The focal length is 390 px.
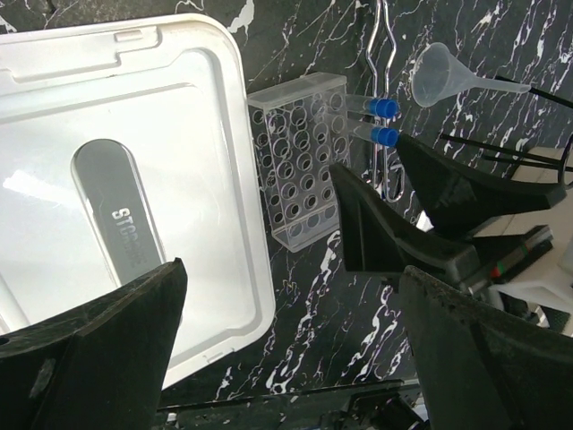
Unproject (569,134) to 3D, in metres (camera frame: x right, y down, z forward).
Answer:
(0.491, -0.139, 0.652)

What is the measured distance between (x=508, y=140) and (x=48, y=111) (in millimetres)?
556

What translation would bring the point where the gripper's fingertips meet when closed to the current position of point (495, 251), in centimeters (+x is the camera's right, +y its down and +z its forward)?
(11.6, 0.1, 6.3)

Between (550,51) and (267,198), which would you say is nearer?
(267,198)

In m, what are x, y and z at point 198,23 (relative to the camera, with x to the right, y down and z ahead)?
(-0.055, -0.120, 0.245)

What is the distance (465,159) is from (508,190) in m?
0.272

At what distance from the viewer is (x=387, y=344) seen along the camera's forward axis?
0.570 metres

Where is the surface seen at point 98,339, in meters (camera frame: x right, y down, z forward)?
(-0.041, 0.027, 0.083)

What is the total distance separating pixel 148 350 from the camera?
0.364ft

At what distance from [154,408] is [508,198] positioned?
0.235 metres

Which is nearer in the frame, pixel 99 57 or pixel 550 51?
pixel 99 57

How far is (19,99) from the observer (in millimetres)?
208

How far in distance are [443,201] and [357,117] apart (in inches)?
4.42

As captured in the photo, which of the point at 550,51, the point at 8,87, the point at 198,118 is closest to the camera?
the point at 8,87

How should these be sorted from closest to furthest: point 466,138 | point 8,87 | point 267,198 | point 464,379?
point 464,379 < point 8,87 < point 267,198 < point 466,138

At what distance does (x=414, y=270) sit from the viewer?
0.129 metres

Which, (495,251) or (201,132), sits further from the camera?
(201,132)

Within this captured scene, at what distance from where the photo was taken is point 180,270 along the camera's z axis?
144 mm

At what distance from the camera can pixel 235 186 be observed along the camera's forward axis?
0.307 meters

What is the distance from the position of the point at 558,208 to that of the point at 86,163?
1.833ft

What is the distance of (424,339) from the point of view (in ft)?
0.379

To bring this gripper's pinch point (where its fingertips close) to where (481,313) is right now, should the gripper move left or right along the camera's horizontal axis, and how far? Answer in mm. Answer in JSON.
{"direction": "right", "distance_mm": 45}

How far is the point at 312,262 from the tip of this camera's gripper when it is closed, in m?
0.261

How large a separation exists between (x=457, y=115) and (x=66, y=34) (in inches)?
15.84

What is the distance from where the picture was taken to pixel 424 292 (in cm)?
11.5

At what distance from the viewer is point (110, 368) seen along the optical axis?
8.9 centimetres

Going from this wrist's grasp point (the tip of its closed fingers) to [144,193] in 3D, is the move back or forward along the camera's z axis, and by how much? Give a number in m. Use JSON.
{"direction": "forward", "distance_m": 0.116}
